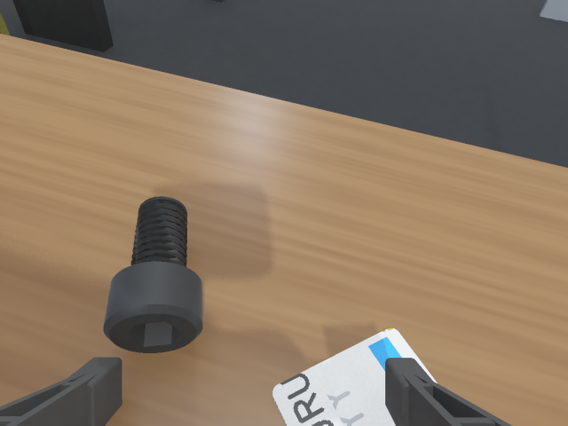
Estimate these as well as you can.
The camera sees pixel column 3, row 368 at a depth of 5.3in.
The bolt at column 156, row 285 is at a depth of 4.9in.
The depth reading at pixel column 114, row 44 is 73.2in.
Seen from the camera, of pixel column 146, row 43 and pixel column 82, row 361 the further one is pixel column 146, row 43.
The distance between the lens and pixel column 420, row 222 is 7.8in.
